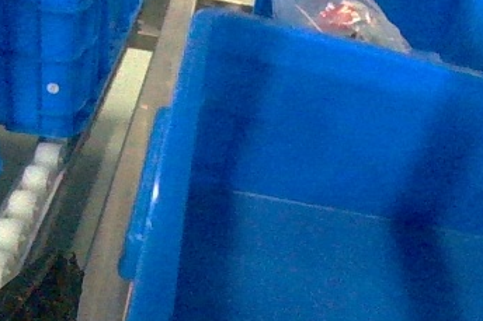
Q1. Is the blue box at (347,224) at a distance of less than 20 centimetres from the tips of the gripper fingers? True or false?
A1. False.

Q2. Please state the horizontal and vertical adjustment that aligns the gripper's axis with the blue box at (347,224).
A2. Right by 6.4 centimetres; down by 24.7 centimetres.

